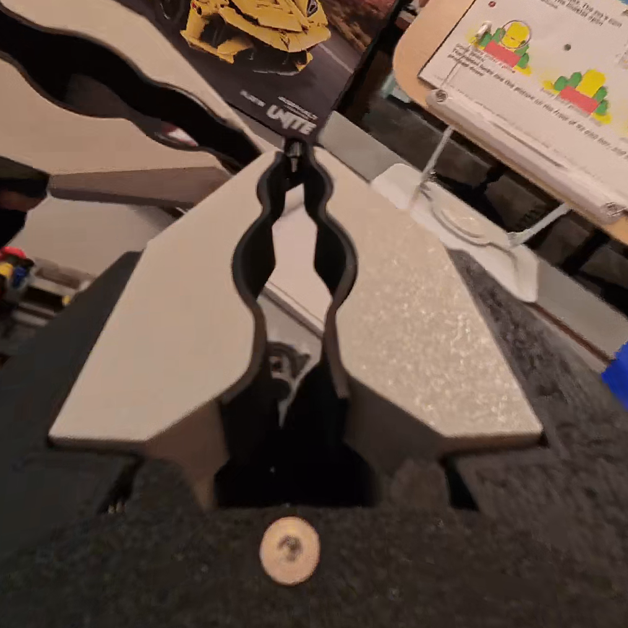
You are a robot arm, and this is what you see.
the spot at <194, 29>/the spot at <73, 89> farther from lens: The spot at <194, 29>.
the spot at <267, 459> to the spot at <194, 29> straight line: 18.5 inches.
the spot at <328, 52> depth value: 19.3 inches.
the spot at <147, 57> camera depth: 5.3 inches.
the spot at <267, 459> camera range: 9.8 inches.
